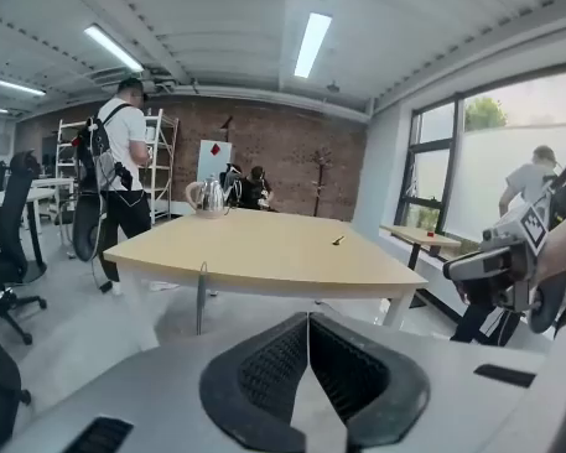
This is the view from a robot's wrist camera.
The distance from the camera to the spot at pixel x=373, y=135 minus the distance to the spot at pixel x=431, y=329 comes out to 6.6 ft.
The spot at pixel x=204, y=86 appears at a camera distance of 8.6 ft.
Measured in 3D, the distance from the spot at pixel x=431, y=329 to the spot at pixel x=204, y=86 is 14.1 ft.
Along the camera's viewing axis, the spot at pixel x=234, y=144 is 10.2 ft out.
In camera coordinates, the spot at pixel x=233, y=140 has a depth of 10.1 ft.
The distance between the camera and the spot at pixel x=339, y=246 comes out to 2.2 ft.
